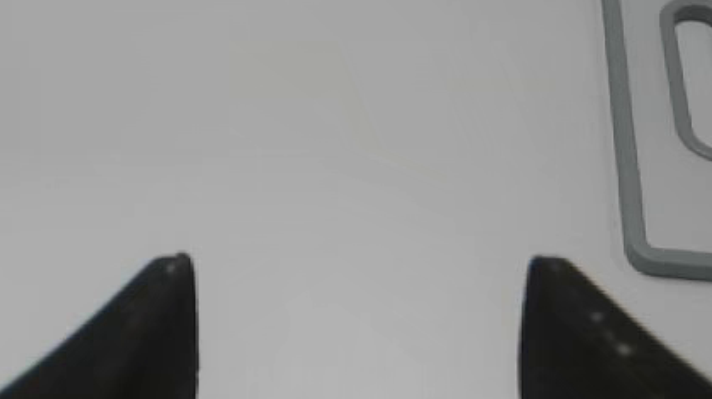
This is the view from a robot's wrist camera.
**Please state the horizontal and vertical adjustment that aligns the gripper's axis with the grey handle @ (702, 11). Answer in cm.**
Right: 19.3 cm and down: 4.5 cm.

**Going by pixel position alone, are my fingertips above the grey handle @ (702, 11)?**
No.

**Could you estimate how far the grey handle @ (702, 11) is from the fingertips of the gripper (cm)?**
39.9 cm.

